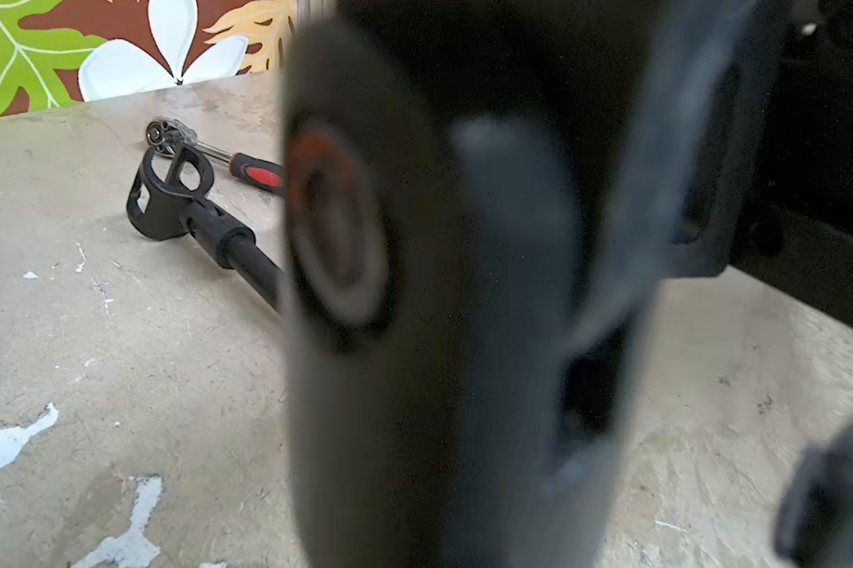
> To nudge the black rod @ (211, 222) with the gripper, which way should the gripper head, left or right, from the camera's view?
left
> In the camera image, which side of the black rod @ (211, 222), left or right, is the one nearer the gripper?
right
> For the longest reach from an image edge to the stem @ (255, 267), should the arm enter from the left or right edge?
right
